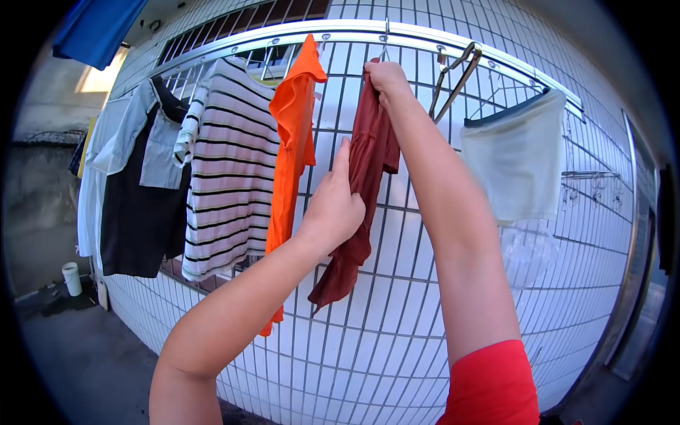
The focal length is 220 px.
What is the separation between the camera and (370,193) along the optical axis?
541 millimetres

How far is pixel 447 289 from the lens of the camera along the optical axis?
20.3cm

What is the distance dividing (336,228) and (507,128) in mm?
434

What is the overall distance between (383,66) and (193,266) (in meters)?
0.490

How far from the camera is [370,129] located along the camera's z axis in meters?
0.287

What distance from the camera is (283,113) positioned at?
244 millimetres

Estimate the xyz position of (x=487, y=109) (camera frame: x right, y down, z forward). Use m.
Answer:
(0.595, -0.441, 0.650)

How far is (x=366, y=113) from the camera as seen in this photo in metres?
0.283

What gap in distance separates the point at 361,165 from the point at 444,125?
61.7 centimetres

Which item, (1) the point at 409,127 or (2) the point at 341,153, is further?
(2) the point at 341,153

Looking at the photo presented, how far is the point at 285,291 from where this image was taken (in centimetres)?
20.9

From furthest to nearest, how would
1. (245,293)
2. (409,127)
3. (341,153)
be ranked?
(341,153) > (409,127) > (245,293)

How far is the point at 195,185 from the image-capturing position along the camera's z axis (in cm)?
33.8

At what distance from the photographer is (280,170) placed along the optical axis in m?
0.288

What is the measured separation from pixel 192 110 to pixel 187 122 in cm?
2.3

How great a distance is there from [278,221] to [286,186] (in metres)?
0.049

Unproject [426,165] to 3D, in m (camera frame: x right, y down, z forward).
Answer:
(0.099, -0.061, 0.231)

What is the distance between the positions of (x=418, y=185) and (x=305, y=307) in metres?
0.751

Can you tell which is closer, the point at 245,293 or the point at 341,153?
the point at 245,293

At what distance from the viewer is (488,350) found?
12.9 centimetres

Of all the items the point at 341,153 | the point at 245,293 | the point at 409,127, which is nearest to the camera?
the point at 245,293

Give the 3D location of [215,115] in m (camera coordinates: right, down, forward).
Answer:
(-0.254, -0.212, 0.358)
